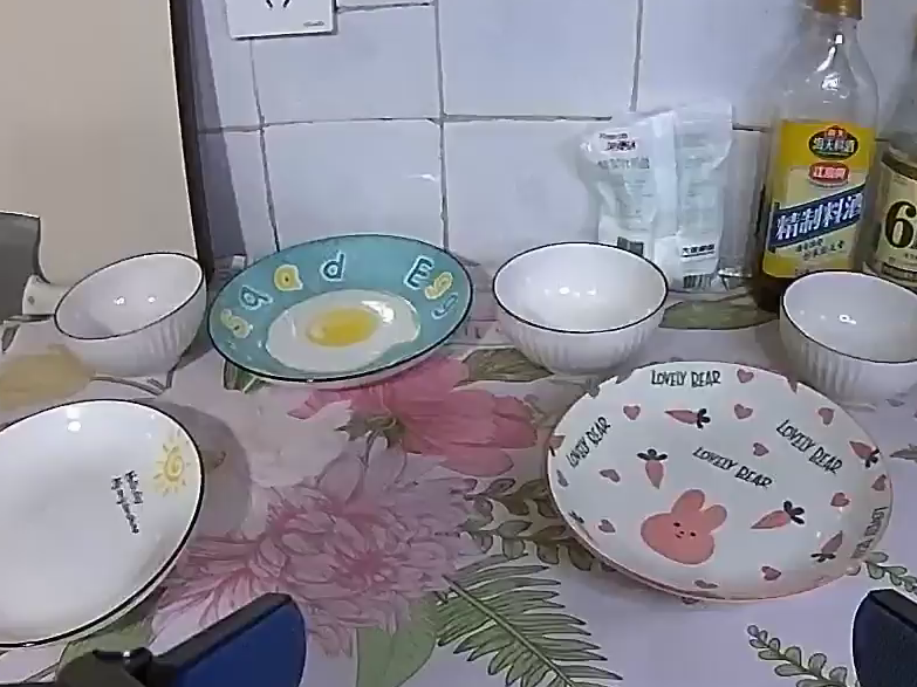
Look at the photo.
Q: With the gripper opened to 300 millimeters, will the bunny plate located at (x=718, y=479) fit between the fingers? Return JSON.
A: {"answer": true}
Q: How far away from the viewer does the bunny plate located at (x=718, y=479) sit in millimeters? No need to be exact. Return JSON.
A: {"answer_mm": 521}
